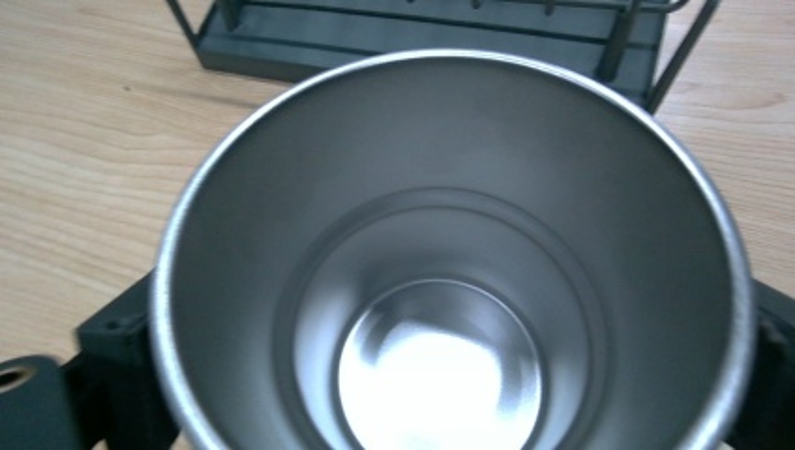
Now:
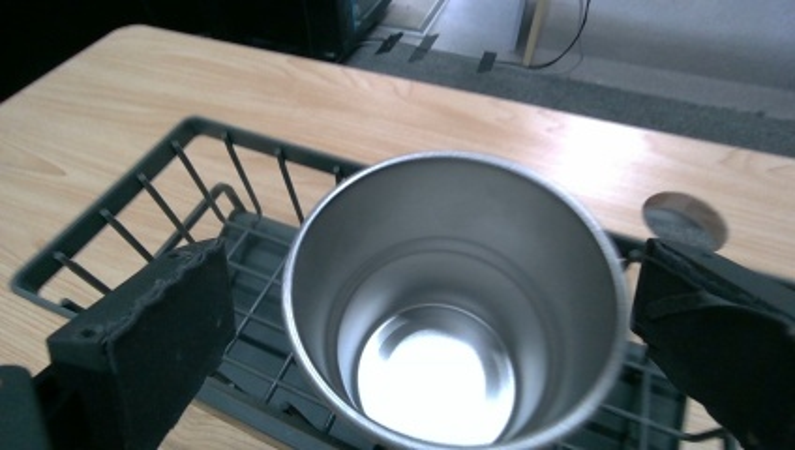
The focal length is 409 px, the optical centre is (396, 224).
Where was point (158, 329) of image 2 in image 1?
on the gripper
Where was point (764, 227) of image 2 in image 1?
out of view
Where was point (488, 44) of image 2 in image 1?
out of view
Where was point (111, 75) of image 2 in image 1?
out of view
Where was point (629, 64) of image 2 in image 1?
out of view
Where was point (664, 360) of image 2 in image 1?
on the gripper
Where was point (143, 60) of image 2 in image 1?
out of view
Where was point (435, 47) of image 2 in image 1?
out of view
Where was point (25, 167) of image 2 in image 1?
out of view
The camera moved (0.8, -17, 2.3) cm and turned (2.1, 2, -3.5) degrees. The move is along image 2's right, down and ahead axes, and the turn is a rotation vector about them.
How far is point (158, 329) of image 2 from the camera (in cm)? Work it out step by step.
Same point in image 1: it moves with the camera, so can't triangulate
Depth by eye ≈ 6.3 cm
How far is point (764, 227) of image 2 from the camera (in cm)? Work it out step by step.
Same point in image 1: out of view, so can't triangulate
Depth by eye ≈ 25.4 cm
